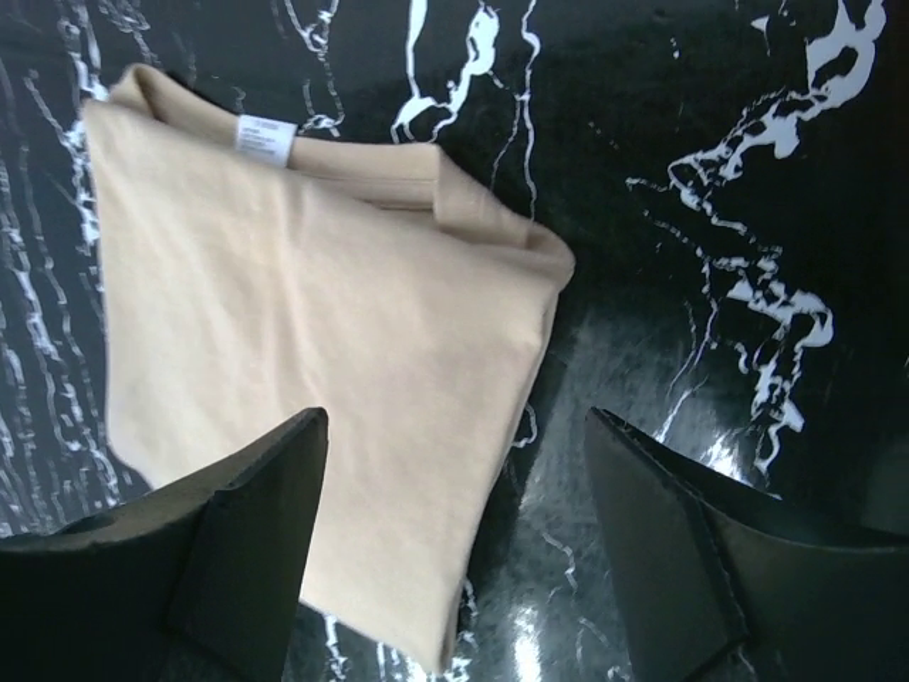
Question: On screen, must the cloth @ <358, 283> move down or up to reach the white care label?
A) down
B) up
Answer: B

Question: Which lateral direction should the end effector move to get clear of the cloth @ <358, 283>?
A) right
B) left
Answer: A

Question: Relative to the white care label, is the gripper positioned on the left or the right in this image?
A) right
B) left
Answer: A

